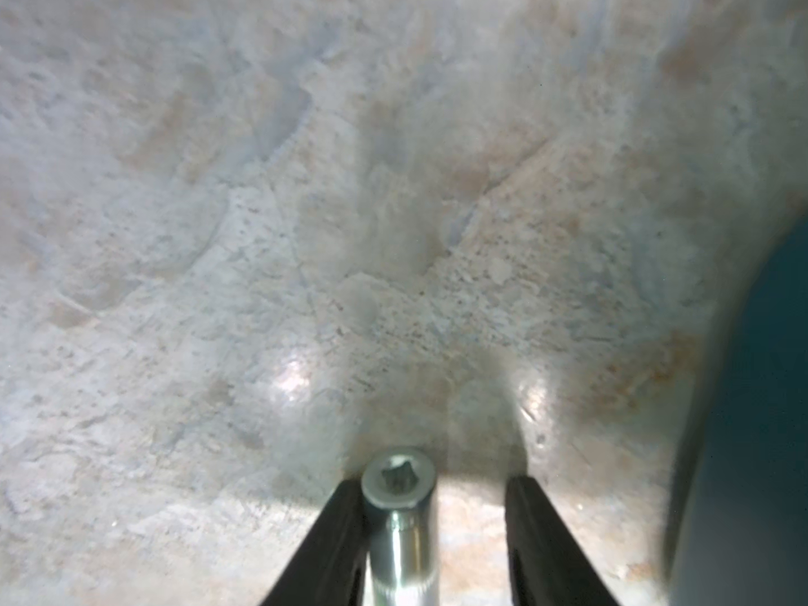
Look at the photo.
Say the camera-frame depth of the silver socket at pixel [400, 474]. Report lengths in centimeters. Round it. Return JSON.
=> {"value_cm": 9}
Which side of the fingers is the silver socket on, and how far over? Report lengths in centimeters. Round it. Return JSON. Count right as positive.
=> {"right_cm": -1}
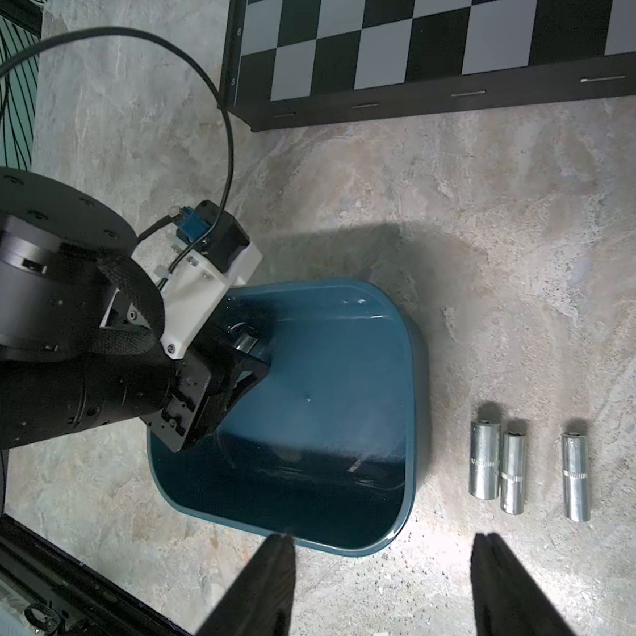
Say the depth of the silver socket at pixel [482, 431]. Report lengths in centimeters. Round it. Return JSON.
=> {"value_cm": 25}
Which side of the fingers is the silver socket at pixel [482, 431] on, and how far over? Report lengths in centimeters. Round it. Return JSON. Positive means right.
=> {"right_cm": 7}
